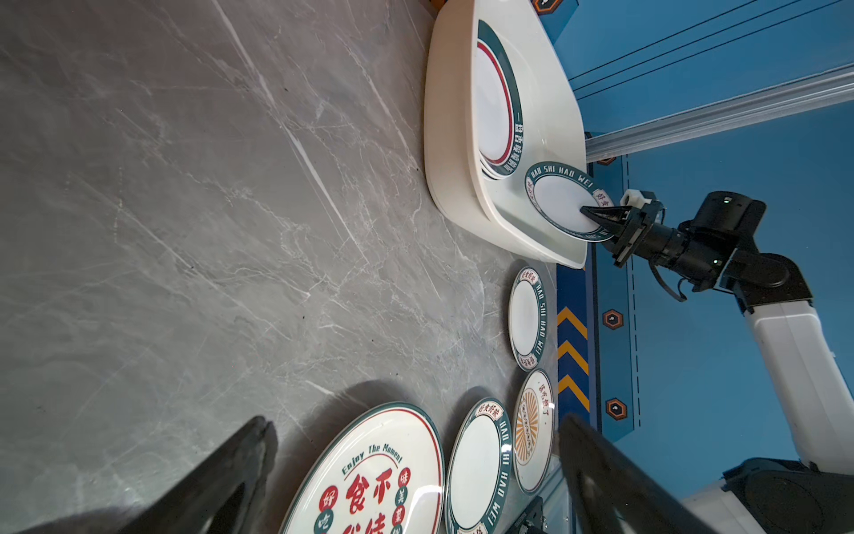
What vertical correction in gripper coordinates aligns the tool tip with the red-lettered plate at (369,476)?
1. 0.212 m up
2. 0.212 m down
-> 2. 0.212 m down
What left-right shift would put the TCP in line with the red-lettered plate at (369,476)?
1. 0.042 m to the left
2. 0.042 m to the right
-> 1. 0.042 m to the left
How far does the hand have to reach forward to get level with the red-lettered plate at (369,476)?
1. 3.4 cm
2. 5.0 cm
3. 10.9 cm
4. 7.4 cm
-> 3. 10.9 cm
